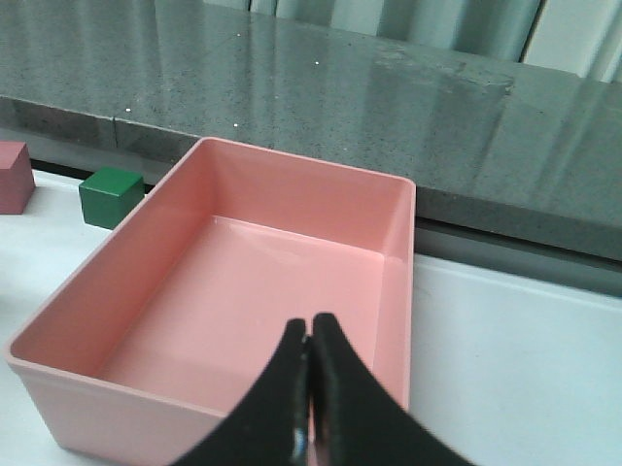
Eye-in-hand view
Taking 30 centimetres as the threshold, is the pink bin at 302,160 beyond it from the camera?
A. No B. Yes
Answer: B. Yes
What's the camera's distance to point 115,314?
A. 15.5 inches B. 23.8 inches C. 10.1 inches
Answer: A. 15.5 inches
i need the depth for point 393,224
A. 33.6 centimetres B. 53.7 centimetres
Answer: B. 53.7 centimetres
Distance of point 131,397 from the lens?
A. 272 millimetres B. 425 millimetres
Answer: A. 272 millimetres
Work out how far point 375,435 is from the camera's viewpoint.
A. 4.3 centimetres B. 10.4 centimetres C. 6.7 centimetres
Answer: C. 6.7 centimetres
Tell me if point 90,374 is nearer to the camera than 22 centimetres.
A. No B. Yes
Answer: A. No
